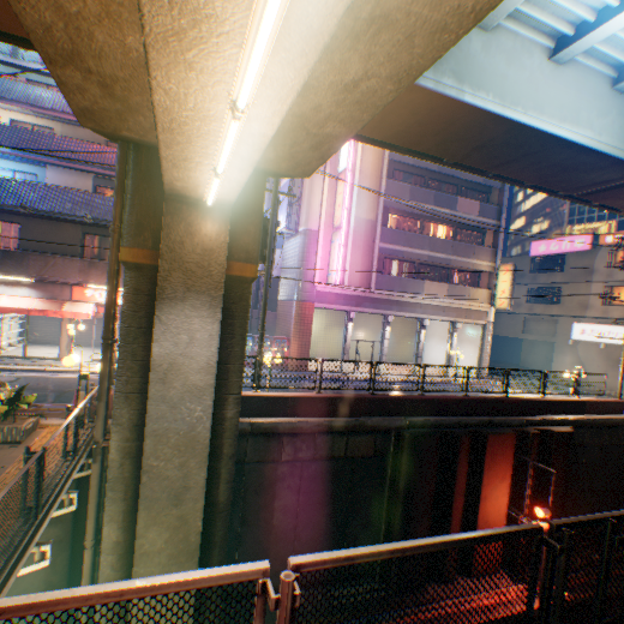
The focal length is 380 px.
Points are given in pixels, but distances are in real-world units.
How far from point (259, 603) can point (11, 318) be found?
27.2 m

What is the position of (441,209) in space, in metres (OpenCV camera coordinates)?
(9.19, -7.23, 27.12)

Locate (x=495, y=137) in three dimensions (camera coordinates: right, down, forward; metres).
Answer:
(3.63, -3.44, 7.57)

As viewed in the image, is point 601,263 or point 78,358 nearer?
point 78,358

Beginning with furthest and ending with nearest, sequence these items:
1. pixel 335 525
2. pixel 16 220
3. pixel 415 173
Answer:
1. pixel 415 173
2. pixel 16 220
3. pixel 335 525

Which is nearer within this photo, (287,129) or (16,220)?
(287,129)

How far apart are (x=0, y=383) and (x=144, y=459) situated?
372cm

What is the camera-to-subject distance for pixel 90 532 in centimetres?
956

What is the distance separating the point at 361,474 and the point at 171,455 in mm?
7588

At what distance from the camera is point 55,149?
2137 cm

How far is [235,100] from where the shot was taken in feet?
14.5

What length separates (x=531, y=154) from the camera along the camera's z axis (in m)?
8.08

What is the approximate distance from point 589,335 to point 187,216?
112 ft

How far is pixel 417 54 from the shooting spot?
4272 mm

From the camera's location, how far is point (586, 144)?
746cm

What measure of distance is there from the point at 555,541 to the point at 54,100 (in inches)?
1170

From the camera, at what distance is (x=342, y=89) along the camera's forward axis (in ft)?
16.8

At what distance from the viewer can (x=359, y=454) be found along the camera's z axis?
1405cm

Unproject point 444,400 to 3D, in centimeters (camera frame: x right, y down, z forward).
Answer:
(546, 364, 1544)

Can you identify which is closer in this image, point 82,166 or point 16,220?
point 16,220

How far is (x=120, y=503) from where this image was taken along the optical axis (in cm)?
945

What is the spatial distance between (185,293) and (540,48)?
8746mm

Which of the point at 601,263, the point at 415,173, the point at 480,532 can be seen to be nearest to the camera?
the point at 480,532
